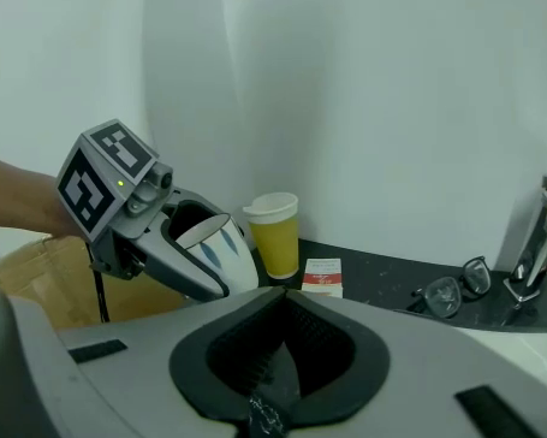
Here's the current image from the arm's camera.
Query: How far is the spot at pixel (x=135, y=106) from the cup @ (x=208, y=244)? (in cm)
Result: Approximately 30.6cm.
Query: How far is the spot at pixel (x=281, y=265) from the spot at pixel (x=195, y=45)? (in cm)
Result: Approximately 45.8cm.
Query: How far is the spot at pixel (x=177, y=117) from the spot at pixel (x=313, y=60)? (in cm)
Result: Approximately 26.1cm.
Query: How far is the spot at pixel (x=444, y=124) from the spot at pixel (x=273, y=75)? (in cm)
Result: Approximately 30.4cm.
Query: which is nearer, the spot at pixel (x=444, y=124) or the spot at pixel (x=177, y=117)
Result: The spot at pixel (x=444, y=124).
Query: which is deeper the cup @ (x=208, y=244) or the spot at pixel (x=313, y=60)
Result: The spot at pixel (x=313, y=60).
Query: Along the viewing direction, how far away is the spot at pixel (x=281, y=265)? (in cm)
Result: Approximately 29.4cm.
